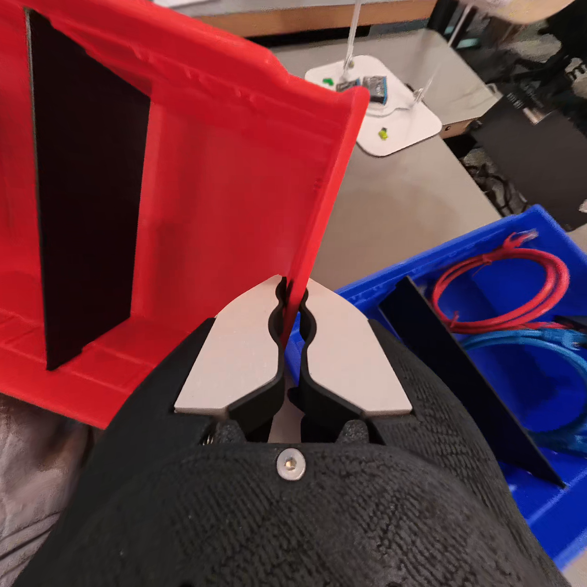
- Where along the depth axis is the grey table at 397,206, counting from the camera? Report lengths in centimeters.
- 36.5 cm
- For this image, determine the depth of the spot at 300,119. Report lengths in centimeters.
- 11.8 cm
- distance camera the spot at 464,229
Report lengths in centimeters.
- 36.2 cm
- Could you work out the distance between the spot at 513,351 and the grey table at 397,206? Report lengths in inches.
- 9.4 in
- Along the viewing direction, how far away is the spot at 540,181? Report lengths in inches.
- 15.8 in
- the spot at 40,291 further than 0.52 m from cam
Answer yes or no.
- No
